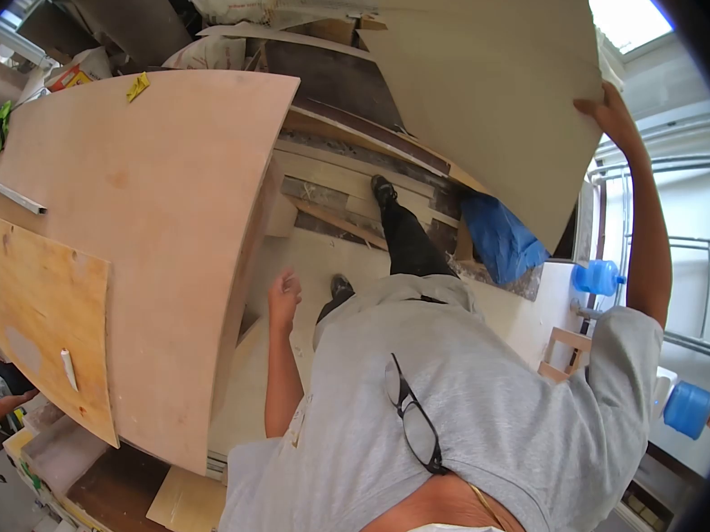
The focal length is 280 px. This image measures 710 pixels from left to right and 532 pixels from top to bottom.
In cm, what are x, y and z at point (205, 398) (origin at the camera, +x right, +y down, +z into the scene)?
(-39.3, 35.3, 59.5)

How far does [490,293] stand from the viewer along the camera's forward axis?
1.594m

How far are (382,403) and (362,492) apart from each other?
0.305 feet

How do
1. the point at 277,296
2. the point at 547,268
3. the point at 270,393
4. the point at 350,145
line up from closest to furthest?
the point at 270,393 < the point at 277,296 < the point at 350,145 < the point at 547,268

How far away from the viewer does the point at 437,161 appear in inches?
48.04

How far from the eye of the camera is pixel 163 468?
116.9 cm

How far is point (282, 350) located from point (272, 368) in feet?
0.149

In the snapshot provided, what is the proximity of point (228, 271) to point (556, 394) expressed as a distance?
640 mm

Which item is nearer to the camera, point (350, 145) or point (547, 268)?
point (350, 145)

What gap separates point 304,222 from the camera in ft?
4.611

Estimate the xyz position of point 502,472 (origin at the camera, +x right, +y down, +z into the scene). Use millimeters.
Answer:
(106, 137, 129)

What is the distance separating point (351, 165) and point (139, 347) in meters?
1.266

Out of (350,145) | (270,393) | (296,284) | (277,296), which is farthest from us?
(350,145)

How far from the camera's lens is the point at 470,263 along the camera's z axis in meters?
1.382

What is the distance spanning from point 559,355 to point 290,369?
2.225 meters

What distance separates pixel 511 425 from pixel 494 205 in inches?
51.01

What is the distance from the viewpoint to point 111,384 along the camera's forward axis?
55.8 centimetres

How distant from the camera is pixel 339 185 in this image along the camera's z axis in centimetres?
141.7

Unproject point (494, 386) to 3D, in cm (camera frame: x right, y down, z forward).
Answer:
(13.1, 10.9, 21.4)

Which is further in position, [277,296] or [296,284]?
[296,284]

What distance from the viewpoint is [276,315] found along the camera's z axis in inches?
22.02

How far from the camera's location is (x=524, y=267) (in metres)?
1.154
